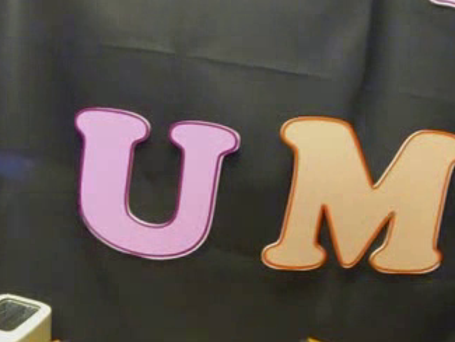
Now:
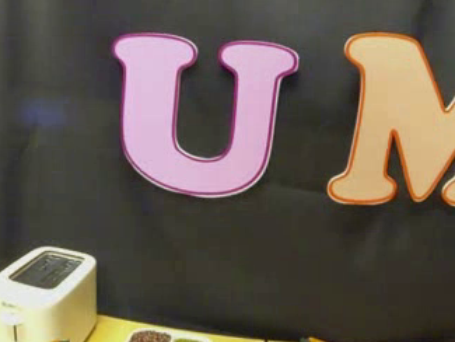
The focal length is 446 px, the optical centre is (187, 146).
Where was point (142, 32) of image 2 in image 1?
[101, 107]
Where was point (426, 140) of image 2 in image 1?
[355, 214]
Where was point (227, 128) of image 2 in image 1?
[173, 198]
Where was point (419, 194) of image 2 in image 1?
[347, 261]
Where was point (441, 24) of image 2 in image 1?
[376, 105]
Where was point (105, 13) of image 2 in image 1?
[70, 84]
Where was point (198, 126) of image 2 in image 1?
[148, 194]
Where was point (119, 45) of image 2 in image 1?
[80, 118]
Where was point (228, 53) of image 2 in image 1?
[177, 132]
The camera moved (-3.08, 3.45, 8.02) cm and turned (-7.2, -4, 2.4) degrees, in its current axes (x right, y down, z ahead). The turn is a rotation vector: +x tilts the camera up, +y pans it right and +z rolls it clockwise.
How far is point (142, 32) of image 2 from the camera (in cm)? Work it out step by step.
Same point in image 1: (101, 107)
Lens distortion: too large to triangulate
Depth ≈ 72.2 cm
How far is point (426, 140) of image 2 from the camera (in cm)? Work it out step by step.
Same point in image 1: (355, 214)
Lens distortion: too large to triangulate
Depth ≈ 61.7 cm
